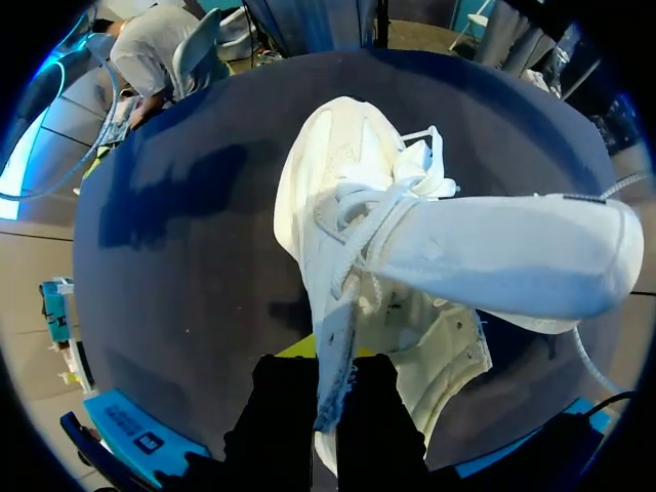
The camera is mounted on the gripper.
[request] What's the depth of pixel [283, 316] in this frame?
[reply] Roughly 21.0cm from the viewpoint.
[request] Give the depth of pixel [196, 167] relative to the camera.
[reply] About 24.1cm from the camera.
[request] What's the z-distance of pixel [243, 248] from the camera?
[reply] 22.1cm, roughly.
